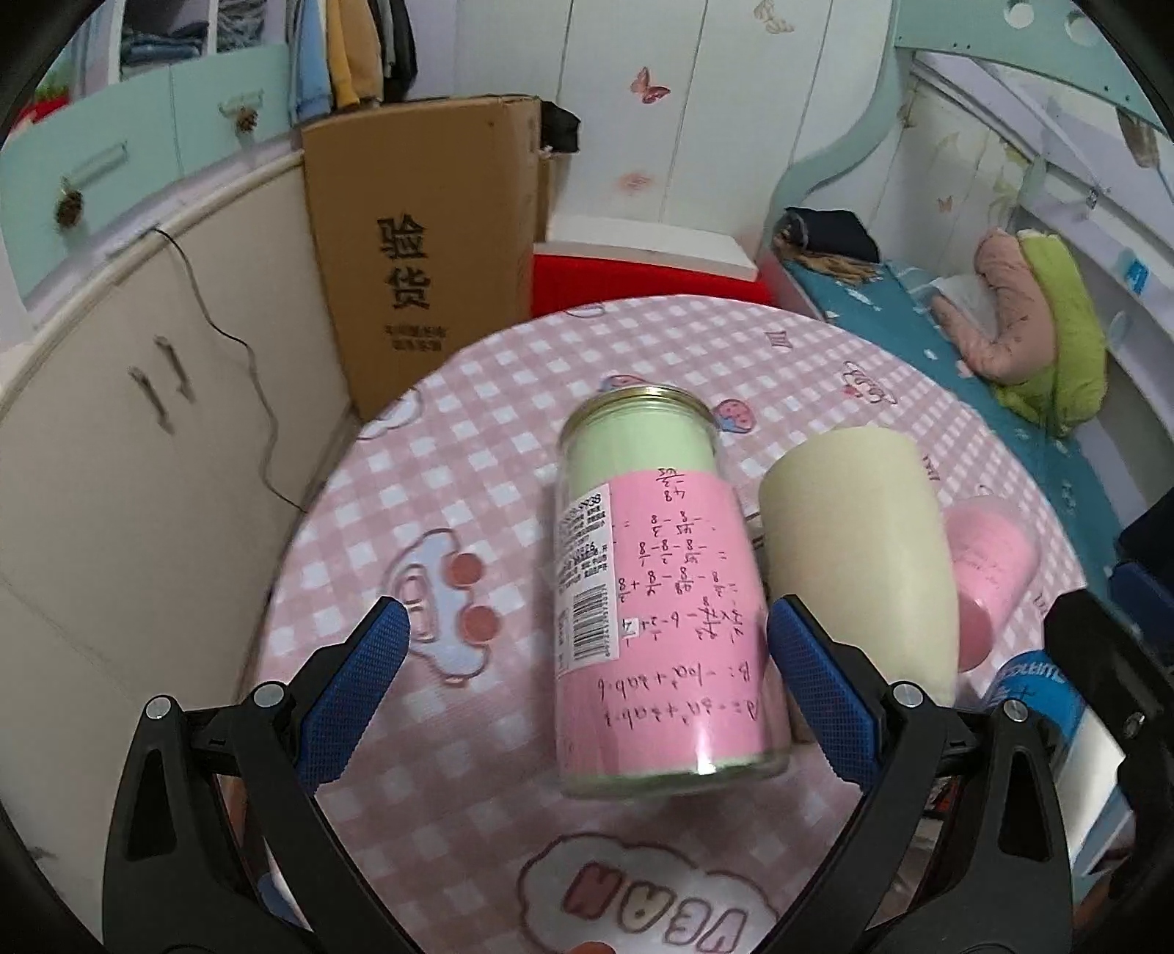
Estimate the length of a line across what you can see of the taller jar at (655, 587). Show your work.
Physical span ≈ 6.0 cm
Endpoints: (554, 595), (760, 579)
Apparent span = √((760 - 554)² + (595 - 579)²) = 207 px
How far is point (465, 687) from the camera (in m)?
0.15
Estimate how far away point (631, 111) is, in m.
1.07
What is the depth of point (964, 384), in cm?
92.3
